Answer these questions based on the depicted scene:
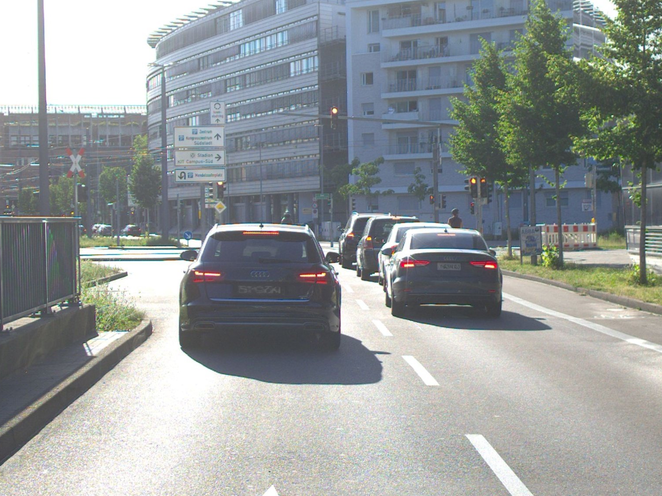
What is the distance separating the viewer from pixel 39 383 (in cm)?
1243

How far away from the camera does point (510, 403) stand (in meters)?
12.7

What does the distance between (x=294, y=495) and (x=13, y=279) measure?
5453mm

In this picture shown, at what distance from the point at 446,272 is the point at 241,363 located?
793 cm

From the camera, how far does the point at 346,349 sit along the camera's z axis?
16.8 m

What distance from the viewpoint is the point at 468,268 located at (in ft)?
75.9

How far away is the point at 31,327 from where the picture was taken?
46.4 ft

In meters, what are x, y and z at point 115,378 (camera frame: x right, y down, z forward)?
(-2.03, 1.22, 14.08)

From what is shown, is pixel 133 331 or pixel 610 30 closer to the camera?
pixel 133 331

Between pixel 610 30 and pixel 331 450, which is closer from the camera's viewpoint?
pixel 331 450

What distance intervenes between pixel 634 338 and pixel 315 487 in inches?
468

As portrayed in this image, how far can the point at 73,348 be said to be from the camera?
50.4 ft

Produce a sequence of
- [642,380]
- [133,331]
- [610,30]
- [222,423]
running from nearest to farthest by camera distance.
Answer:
[222,423], [642,380], [133,331], [610,30]

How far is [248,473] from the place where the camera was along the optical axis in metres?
9.03

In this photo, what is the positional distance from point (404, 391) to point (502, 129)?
1440 inches

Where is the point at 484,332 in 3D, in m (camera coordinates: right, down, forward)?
(2.12, 1.16, 20.79)

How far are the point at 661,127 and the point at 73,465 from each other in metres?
22.4

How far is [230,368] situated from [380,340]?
14.7 feet

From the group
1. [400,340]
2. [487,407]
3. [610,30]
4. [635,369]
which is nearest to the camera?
[487,407]

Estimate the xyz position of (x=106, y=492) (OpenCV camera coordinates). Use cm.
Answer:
(-126, 137, 842)

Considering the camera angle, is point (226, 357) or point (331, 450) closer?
point (331, 450)

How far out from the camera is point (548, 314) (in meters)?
25.3

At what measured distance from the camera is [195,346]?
54.5ft
